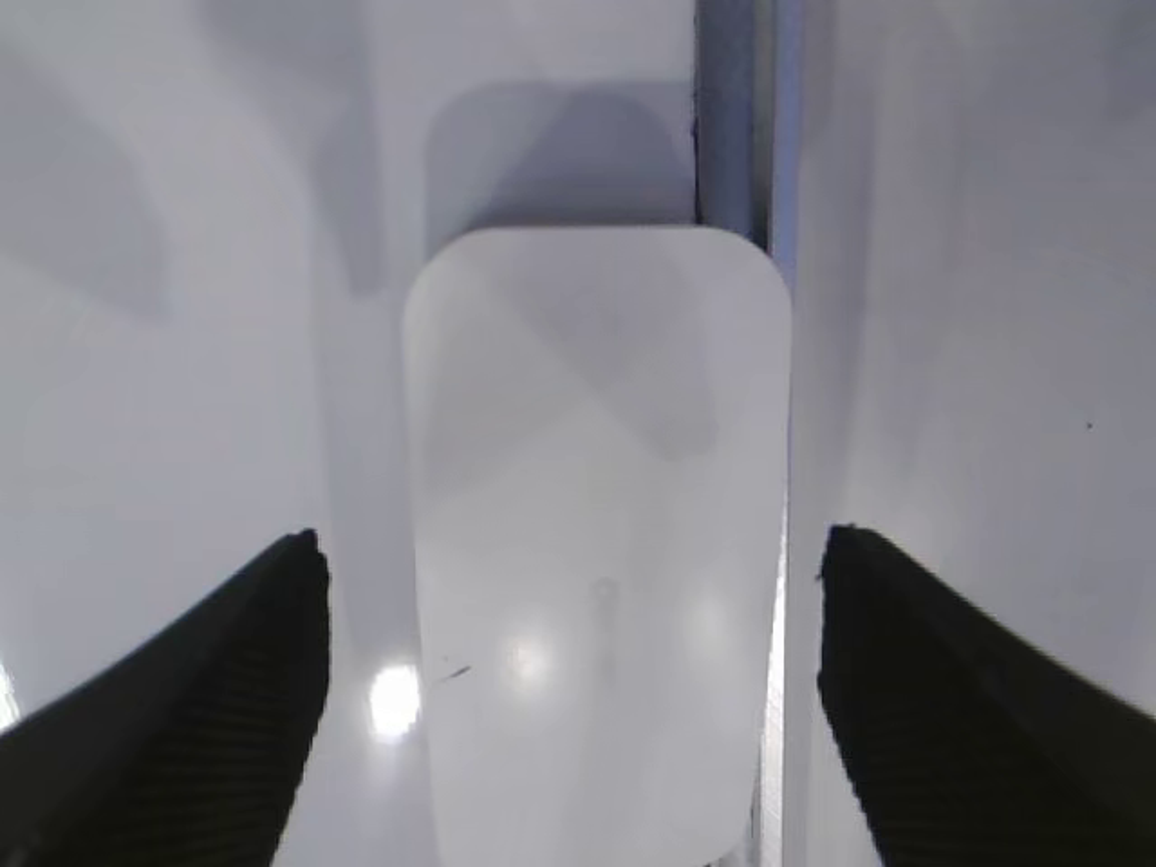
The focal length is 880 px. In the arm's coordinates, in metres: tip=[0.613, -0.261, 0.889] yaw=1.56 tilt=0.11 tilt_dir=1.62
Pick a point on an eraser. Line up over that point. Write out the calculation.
Eraser: pixel (596, 540)
Going straight down, the gripper lands at: (553, 490)
Gap right in the image ≈ 0.007 m
Gap up in the image ≈ -0.010 m
Image right, in the arm's axes = (cos(yaw), sin(yaw)) = (cos(1.56), sin(1.56)) = (0.011, 1.000)
Image up, in the arm's axes = (-sin(yaw), cos(yaw)) = (-1.000, 0.011)
Move = gap right * image right + gap up * image up = 0.007 * (0.011, 1.000) + (-0.010) * (-1.000, 0.011) = (0.010, 0.007) m
Goal = tip + move = (0.613, -0.261) + (0.010, 0.007) = (0.623, -0.254) m
Length of the move = sqrt(0.010^2 + 0.007^2) = 0.012 m
Lined up before moving (within 0.02 m)? 0.012 < 0.02, so yes
